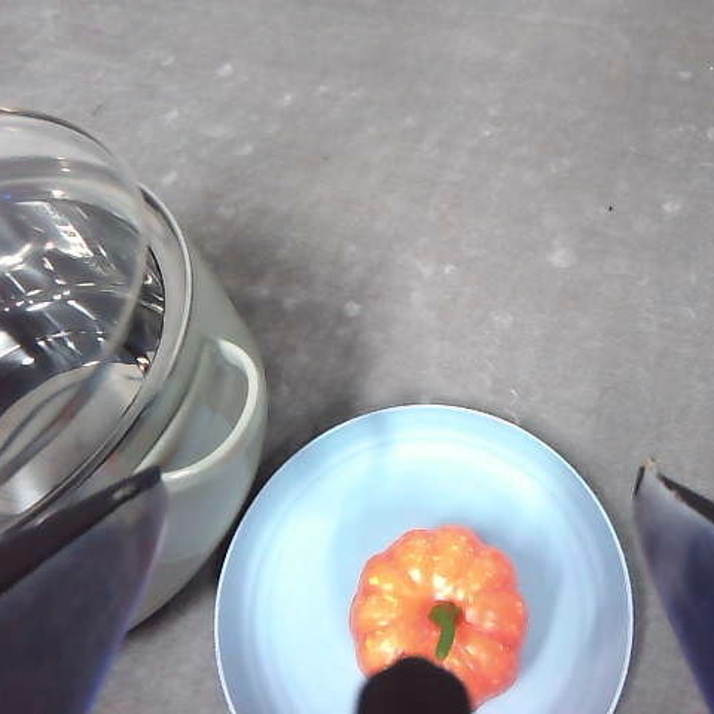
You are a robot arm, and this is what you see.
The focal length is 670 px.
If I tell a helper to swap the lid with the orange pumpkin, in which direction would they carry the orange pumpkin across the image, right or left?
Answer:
left
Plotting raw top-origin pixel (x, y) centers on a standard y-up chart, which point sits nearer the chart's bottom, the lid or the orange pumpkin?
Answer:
the lid
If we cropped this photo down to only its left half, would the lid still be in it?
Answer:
yes
